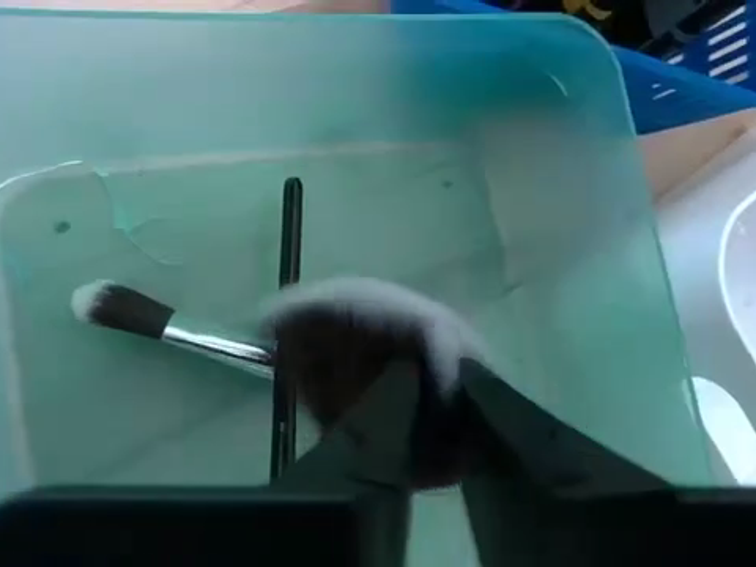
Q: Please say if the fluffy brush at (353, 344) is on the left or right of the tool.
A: Left.
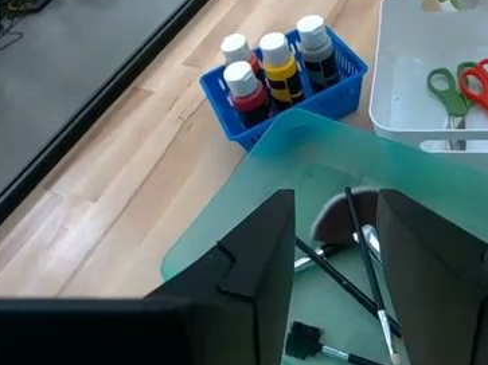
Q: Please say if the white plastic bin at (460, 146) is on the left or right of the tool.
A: Right.
